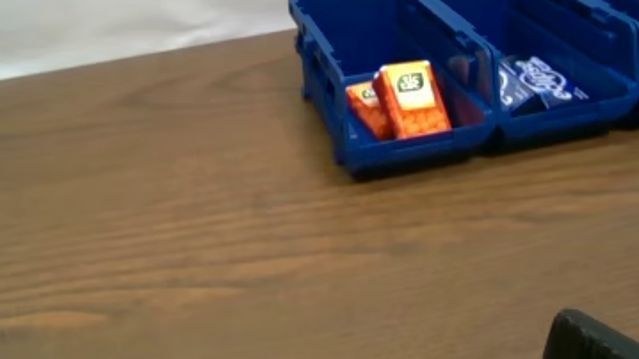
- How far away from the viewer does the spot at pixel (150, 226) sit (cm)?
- 37.3 centimeters.
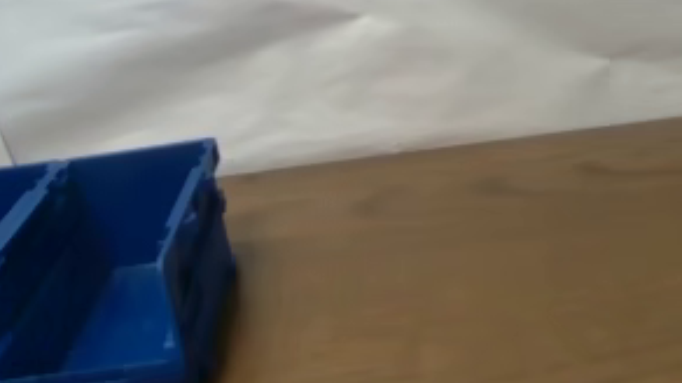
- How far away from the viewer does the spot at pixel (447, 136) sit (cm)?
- 62.2 centimeters.
